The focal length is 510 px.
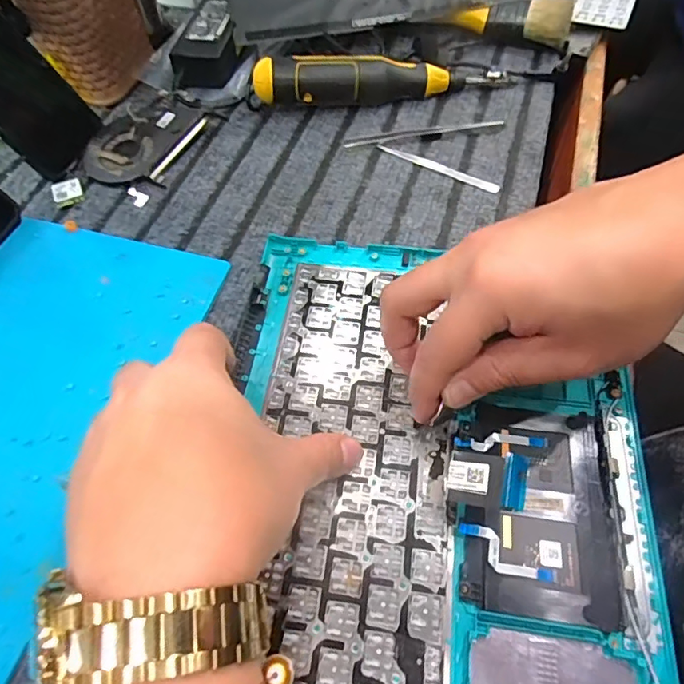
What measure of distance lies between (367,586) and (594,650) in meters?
0.104

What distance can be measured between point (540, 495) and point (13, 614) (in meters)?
0.265

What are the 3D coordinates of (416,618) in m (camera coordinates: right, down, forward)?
(0.035, 0.128, 0.235)

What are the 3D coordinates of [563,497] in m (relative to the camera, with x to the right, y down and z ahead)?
(0.114, 0.080, 0.261)

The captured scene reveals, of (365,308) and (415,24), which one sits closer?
(365,308)

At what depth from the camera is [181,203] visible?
0.388m

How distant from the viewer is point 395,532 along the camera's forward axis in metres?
0.255

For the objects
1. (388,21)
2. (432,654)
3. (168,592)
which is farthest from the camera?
(388,21)

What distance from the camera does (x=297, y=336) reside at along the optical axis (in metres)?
0.318

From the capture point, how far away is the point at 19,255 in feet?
1.192

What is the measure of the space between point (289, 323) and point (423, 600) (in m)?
0.173

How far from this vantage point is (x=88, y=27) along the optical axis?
0.407 meters

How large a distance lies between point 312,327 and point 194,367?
4.66 inches

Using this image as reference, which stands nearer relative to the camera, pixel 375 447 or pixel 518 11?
pixel 375 447

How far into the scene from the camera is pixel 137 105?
1.462ft

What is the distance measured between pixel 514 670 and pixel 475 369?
0.134 meters

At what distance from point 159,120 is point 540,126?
31.7cm

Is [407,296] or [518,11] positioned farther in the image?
[518,11]

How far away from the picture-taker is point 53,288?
1.132 ft

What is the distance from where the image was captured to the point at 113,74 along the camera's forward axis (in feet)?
1.449

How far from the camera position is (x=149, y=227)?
377 millimetres

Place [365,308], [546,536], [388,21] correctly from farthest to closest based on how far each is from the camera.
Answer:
[388,21]
[365,308]
[546,536]

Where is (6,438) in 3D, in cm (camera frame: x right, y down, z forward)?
(-19.0, 5.5, 28.8)
